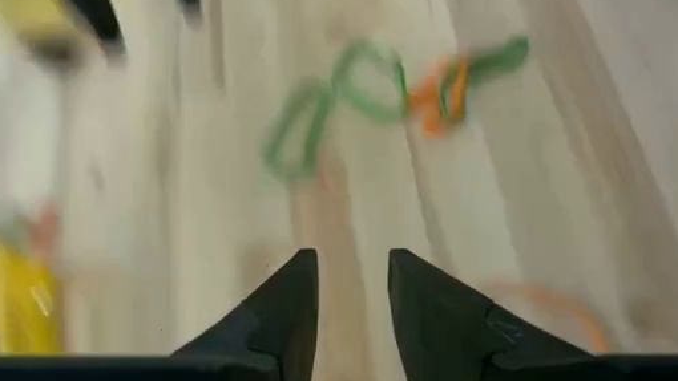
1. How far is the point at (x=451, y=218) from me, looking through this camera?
Around 26.7 centimeters.
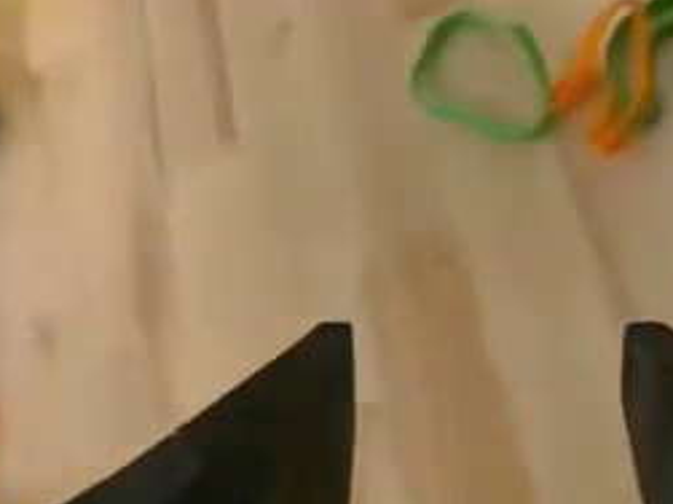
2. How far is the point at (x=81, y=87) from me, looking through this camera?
Around 45.9 centimeters.
